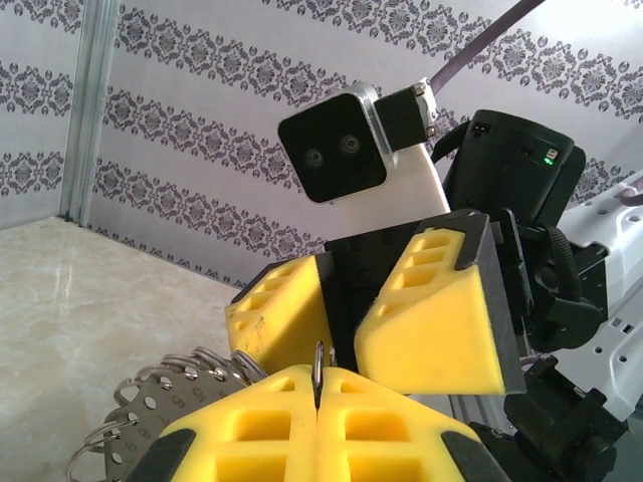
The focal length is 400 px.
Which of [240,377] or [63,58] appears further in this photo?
[63,58]

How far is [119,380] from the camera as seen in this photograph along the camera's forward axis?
0.395 meters

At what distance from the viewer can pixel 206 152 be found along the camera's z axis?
2.301ft

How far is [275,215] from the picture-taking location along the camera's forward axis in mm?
708

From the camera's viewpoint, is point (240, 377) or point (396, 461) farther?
point (240, 377)

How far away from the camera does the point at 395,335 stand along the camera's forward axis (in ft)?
0.318

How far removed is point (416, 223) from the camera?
0.164 metres

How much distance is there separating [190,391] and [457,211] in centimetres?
11.4

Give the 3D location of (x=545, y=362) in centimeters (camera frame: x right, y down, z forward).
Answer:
(22.4, 11.4, 38.1)

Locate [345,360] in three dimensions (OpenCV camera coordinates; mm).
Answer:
(13, 50, 168)

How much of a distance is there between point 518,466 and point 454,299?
0.378 metres

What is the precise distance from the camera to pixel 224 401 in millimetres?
74

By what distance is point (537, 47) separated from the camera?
57.4cm

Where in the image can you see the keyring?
[150,408]

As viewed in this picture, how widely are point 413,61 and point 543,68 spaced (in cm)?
19.0

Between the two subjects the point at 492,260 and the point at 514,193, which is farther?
the point at 514,193

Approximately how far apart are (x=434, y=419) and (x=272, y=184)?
648 mm

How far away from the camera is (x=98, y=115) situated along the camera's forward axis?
71.1 centimetres
